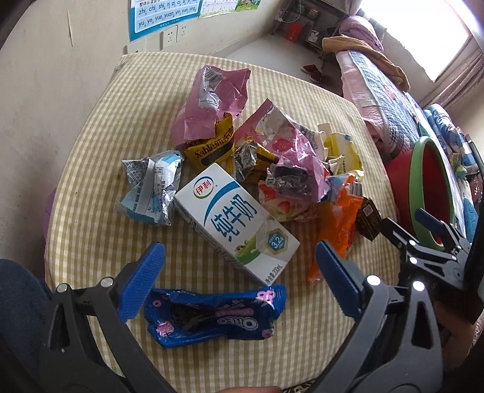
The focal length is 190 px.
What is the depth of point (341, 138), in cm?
24.3
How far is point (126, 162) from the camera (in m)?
0.163
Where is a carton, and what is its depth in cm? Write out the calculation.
Location: (214, 203)
Endpoints: (190, 181), (282, 270)
Size in the image = sqrt((282 - 190)**2 + (270 - 181)**2) = 128 px
Real size ~ 11.0 cm
Depth = focal length * real size / size in the image = 190 * 11.0 / 128 = 16.3 cm
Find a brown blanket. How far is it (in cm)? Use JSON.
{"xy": [335, 44], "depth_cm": 90.9}
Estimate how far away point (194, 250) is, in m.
0.170
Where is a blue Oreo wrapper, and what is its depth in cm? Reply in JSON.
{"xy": [180, 318], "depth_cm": 13.3}
